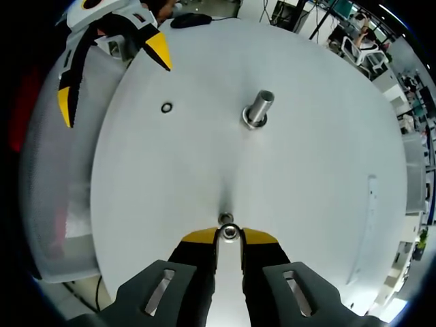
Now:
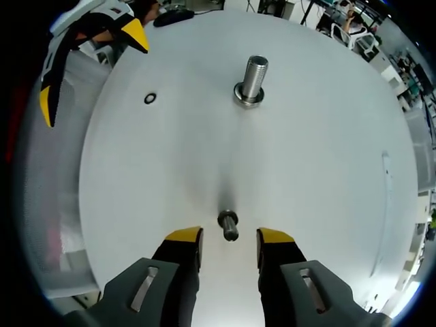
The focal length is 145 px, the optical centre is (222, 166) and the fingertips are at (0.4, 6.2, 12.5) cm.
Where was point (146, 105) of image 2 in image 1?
[162, 114]
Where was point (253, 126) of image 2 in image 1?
[255, 145]
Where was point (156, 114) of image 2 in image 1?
[170, 123]
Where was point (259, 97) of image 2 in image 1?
[262, 121]
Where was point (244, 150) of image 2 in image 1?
[245, 165]
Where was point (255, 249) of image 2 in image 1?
[239, 250]
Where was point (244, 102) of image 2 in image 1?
[249, 125]
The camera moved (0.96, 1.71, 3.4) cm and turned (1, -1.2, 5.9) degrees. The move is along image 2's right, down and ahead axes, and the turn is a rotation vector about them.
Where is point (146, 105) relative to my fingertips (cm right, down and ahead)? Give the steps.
Match in image 1: (162, 114)
Lens distortion: too large to triangulate
Depth by eye ≈ 16.4 cm
Right of the camera ≈ -10.4 cm
Down from the camera ≈ -8.3 cm
Offset = (right, down, depth) - fingertips = (-10.4, -8.3, 16.4) - (0.4, 6.2, 12.5) = (-10.8, -14.5, 3.9) cm
If I closed now, would that point be between the fingertips? no
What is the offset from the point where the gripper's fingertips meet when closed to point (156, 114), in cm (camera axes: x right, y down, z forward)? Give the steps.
Match in image 1: (170, 123)
Lens distortion: too large to triangulate
Depth by eye ≈ 16.1 cm
Right of the camera ≈ -8.4 cm
Down from the camera ≈ -6.6 cm
Offset = (right, down, depth) - fingertips = (-8.4, -6.6, 16.1) - (0.4, 6.2, 12.5) = (-8.8, -12.8, 3.6) cm
If I closed now, would that point be between the fingertips? no
